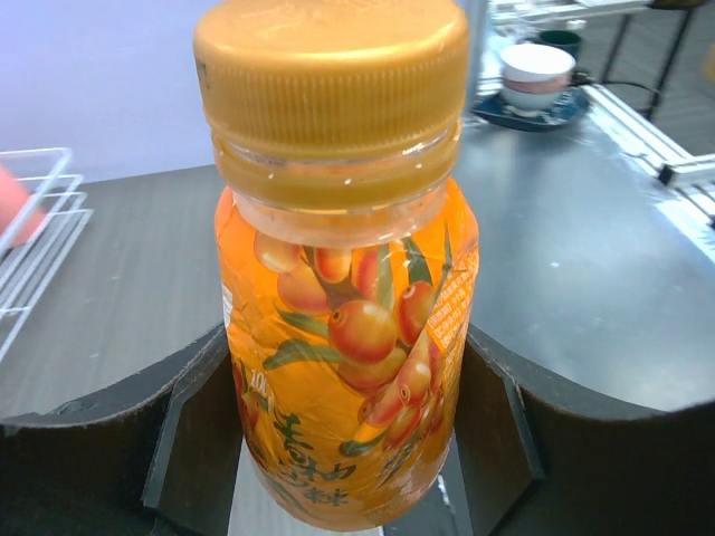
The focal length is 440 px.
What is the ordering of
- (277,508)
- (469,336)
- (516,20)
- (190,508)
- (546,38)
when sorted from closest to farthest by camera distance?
(190,508)
(469,336)
(277,508)
(546,38)
(516,20)

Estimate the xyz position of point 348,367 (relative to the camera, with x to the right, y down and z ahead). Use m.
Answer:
(-0.002, 0.018, 0.081)

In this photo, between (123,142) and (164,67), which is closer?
(164,67)

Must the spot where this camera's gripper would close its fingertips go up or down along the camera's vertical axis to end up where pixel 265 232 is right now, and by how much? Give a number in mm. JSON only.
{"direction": "up", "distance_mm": 25}

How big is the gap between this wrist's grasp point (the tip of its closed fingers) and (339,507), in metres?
0.058

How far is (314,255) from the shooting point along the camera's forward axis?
0.241ft

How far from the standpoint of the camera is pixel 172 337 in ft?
1.669

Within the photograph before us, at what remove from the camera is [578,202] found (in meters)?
0.633

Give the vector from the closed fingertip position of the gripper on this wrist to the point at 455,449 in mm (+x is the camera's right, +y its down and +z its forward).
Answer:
(92, 146, 252)

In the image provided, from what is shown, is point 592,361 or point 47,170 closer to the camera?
point 592,361

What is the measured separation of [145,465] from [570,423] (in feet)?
0.215

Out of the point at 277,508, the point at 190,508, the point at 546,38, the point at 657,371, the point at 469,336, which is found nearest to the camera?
the point at 190,508

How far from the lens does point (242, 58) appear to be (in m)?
0.057

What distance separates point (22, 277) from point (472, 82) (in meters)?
0.753

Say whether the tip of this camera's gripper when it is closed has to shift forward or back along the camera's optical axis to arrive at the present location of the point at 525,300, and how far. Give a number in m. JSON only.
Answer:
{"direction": "forward", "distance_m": 0.367}

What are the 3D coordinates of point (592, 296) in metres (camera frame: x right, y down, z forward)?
(0.276, 0.031, 0.514)

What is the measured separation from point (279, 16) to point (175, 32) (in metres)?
0.703

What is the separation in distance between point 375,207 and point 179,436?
57 millimetres

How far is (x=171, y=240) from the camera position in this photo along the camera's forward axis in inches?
24.78

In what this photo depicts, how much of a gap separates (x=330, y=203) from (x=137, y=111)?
0.775 meters

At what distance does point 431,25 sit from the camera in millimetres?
62

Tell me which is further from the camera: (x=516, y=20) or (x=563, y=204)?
(x=516, y=20)

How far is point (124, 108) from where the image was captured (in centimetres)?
70.3

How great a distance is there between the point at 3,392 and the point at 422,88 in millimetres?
586

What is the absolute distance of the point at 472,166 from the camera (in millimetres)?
709

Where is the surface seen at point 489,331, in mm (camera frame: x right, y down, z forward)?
(147, 68, 491)

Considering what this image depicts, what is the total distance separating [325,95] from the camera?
2.25 inches
